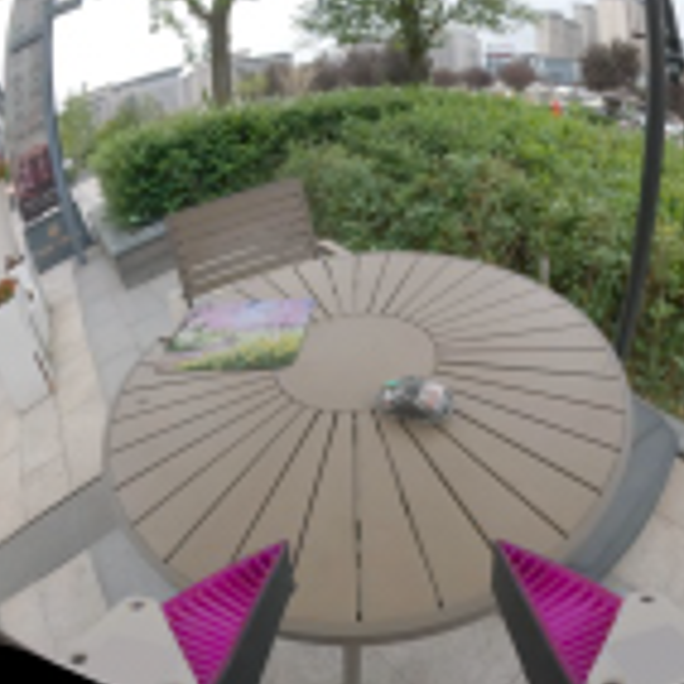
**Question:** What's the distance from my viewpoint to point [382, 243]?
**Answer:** Approximately 2.861 m.

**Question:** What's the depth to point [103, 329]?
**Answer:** Approximately 2.652 m.

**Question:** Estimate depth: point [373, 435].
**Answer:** Approximately 0.519 m.

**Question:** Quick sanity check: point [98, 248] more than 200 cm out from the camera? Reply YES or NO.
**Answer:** YES.

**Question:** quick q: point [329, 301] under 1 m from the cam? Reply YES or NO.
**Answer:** YES.

